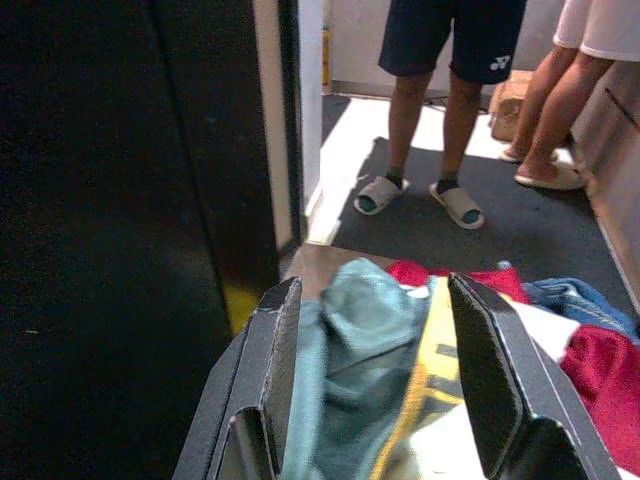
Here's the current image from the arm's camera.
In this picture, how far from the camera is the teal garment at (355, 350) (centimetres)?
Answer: That's 20.6 cm.
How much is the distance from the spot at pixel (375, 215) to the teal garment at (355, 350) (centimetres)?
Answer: I get 116.3 cm.
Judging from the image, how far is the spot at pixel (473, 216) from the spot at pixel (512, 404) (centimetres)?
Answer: 133.1 cm
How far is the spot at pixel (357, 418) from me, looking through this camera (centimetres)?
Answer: 19.2 cm from the camera.
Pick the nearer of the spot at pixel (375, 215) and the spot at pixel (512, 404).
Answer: The spot at pixel (512, 404).
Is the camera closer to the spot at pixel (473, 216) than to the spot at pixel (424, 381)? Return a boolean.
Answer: False
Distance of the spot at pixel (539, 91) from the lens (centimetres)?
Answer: Around 143.7 cm.
